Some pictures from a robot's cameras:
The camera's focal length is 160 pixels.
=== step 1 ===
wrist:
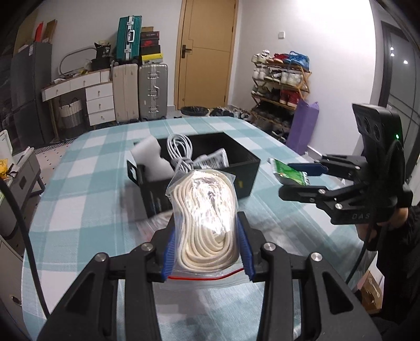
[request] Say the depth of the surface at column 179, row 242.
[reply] around 10.3 centimetres
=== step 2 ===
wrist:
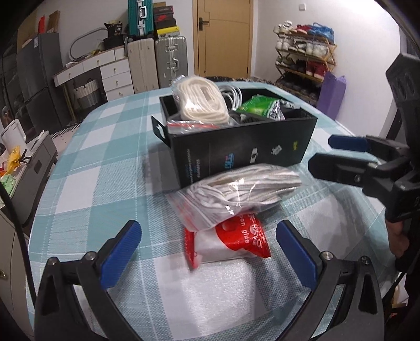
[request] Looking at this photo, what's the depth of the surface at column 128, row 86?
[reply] around 146.0 centimetres
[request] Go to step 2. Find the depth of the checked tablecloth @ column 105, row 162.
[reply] around 21.2 centimetres
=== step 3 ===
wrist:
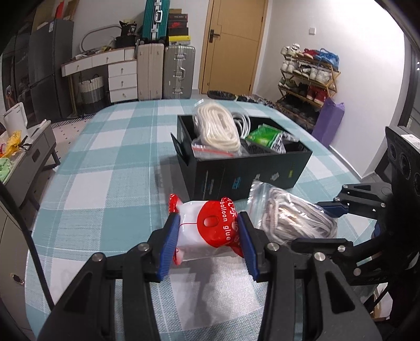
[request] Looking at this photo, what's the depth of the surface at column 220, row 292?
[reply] around 12.3 centimetres
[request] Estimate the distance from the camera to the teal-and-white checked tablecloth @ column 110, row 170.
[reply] around 22.6 centimetres
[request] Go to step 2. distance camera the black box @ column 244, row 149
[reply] around 15.2 centimetres
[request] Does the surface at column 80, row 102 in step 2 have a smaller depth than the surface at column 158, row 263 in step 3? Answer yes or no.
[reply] no
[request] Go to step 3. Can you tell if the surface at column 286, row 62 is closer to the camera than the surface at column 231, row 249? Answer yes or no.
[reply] no
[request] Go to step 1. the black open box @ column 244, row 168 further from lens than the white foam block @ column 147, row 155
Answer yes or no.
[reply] yes
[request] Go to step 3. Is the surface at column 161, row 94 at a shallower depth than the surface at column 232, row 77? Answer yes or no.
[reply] yes
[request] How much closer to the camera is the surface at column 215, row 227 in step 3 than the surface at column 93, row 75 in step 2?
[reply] 122.0 centimetres
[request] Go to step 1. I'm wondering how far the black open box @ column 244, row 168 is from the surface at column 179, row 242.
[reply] around 15.6 centimetres
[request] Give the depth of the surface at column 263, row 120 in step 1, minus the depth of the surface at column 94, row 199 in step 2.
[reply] 165.9 centimetres
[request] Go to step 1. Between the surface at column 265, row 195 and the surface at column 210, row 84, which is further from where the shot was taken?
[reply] the surface at column 210, row 84
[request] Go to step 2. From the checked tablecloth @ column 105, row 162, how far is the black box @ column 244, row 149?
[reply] around 20.3 centimetres
